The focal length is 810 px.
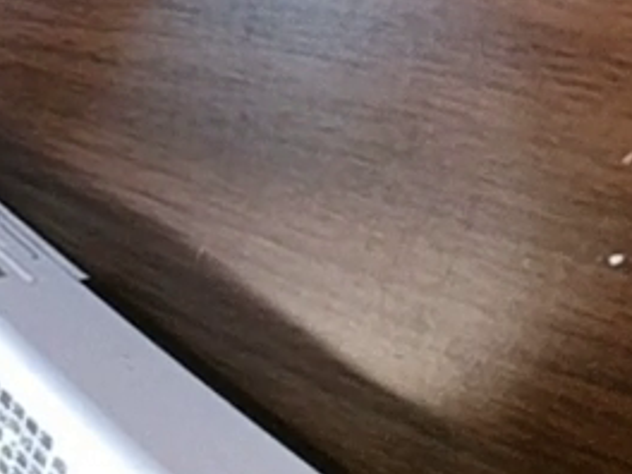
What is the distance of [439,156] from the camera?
0.307ft

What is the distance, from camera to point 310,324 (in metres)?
0.105

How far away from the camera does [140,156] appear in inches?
4.61

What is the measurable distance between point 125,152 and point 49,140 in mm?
18

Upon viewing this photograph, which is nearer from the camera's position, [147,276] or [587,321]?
[587,321]

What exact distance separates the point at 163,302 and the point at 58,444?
1.14 inches

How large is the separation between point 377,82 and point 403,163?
1.0 cm

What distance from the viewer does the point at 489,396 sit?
0.094 metres

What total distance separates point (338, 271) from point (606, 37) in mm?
43

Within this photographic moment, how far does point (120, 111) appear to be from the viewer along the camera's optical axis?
0.118m

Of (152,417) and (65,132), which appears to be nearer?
(152,417)

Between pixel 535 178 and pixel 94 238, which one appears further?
pixel 94 238

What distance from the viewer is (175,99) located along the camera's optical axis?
11.3cm

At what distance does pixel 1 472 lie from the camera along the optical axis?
103 mm

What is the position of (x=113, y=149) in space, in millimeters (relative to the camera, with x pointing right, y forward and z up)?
(-31, 120, 13)

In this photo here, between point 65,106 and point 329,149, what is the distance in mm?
49

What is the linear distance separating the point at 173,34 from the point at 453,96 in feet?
0.140

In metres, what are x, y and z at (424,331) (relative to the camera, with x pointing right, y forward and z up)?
(0.013, 0.097, -0.011)

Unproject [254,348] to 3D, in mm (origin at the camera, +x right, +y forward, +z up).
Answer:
(-8, 110, -15)

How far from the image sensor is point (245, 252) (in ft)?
0.359

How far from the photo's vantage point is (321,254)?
103 millimetres
